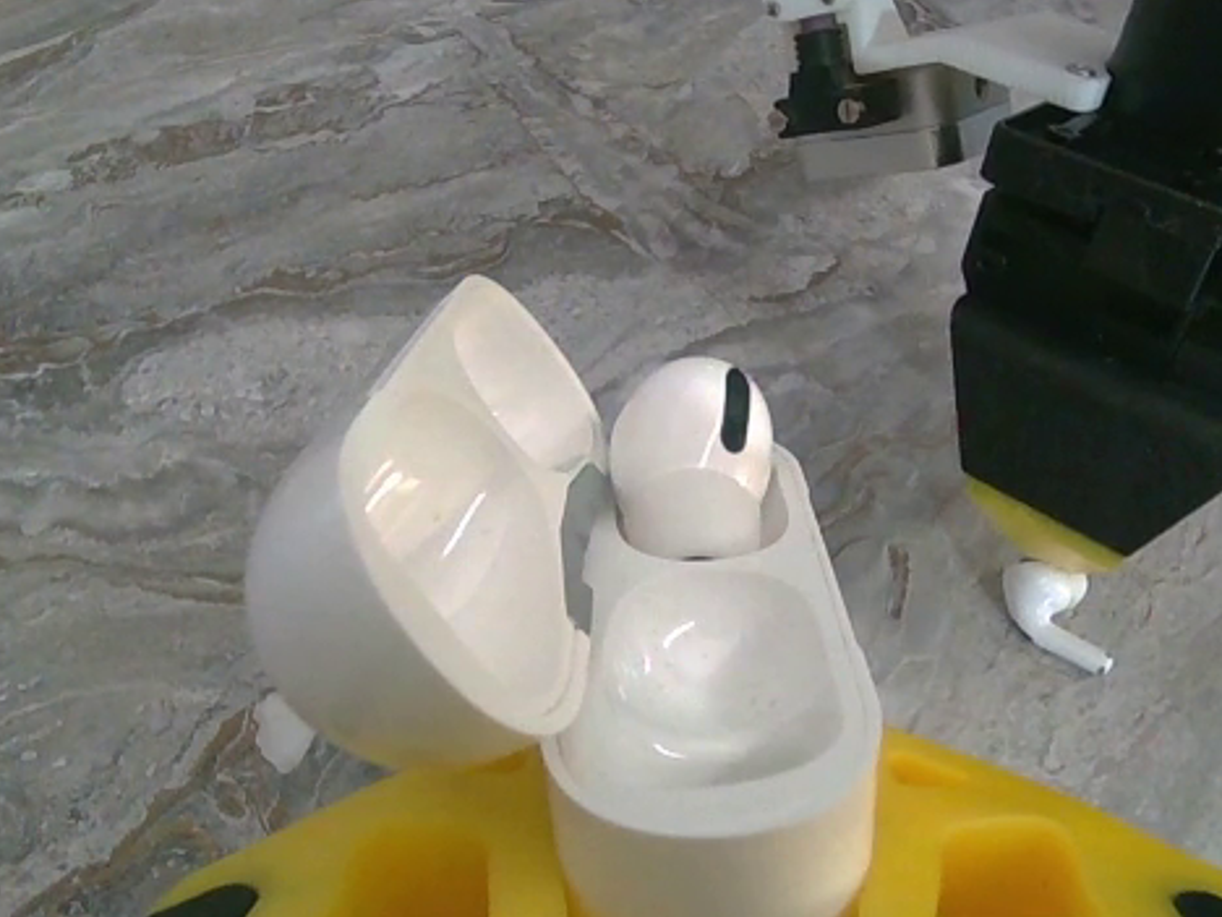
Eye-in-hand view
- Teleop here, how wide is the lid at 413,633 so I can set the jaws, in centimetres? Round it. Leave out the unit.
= 2
